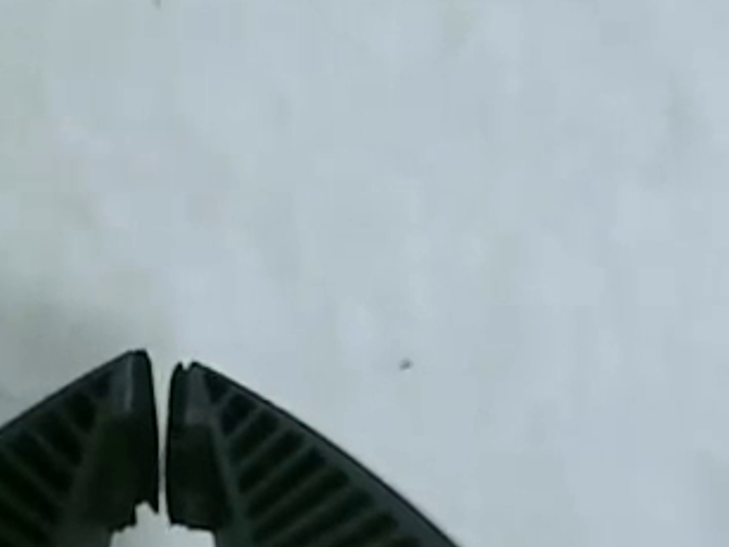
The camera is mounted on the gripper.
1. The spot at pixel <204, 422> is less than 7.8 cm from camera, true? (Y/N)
N
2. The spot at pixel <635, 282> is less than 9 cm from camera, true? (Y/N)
N
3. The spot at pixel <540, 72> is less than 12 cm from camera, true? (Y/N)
N
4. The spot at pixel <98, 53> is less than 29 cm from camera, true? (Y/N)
Y
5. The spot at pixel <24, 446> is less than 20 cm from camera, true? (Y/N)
Y
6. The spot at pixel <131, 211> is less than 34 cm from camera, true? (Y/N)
Y
